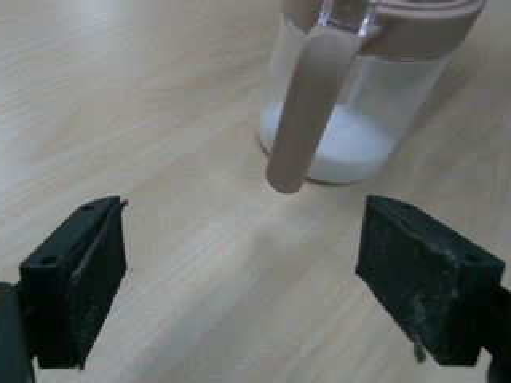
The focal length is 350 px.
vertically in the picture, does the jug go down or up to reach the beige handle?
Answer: up
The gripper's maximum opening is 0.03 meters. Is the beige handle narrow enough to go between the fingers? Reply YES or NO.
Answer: YES
